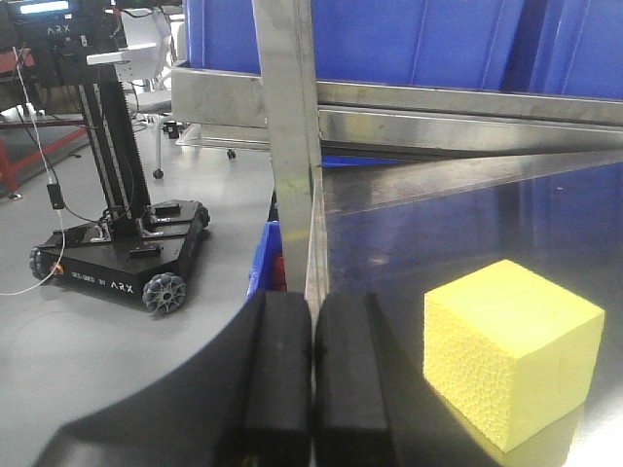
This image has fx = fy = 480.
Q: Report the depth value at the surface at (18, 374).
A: 119.3 cm.
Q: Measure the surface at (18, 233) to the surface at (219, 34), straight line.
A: 174.9 cm.
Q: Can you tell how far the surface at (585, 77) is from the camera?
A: 64.6 cm.
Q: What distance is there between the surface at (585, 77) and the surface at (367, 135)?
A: 30.7 cm.
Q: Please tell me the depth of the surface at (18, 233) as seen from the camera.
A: 200.6 cm.
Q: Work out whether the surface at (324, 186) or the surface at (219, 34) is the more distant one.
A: The surface at (219, 34).
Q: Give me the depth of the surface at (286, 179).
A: 62.4 cm.
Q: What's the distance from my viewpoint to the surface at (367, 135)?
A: 61.9 cm.
